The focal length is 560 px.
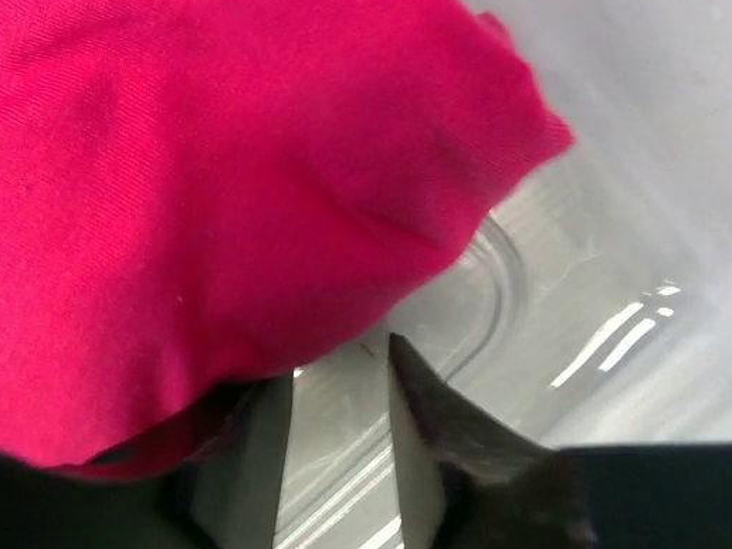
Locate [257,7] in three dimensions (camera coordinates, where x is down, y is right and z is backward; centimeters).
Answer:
(-5.7, -2.3, -11.9)

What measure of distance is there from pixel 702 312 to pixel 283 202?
0.128m

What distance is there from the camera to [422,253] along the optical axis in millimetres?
146

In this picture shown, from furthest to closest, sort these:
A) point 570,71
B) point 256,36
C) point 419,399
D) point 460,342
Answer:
point 460,342 > point 570,71 > point 256,36 > point 419,399

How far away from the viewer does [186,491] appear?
0.199ft

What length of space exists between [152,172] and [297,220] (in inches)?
1.43

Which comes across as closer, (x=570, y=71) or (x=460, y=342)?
(x=570, y=71)

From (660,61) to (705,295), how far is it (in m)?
0.070

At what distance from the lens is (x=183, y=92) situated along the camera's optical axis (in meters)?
0.126

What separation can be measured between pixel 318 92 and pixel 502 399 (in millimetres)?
105

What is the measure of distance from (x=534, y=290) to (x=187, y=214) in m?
0.097

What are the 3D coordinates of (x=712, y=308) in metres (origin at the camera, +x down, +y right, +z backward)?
(0.010, 0.104, -0.168)

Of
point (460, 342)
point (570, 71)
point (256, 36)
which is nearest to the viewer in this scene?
point (256, 36)

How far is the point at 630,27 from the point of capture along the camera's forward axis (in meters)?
0.139

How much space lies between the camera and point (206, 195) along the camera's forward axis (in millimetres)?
136

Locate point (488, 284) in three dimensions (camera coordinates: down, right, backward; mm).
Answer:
(3, 35, -159)

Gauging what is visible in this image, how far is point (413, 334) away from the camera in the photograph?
0.530 ft

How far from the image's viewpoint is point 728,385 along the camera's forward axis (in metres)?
0.177

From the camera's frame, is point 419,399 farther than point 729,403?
No

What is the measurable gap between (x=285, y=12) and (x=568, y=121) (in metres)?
0.076

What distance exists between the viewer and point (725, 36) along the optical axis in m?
0.142

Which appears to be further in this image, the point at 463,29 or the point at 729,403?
the point at 729,403

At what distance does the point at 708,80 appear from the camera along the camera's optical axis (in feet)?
0.478
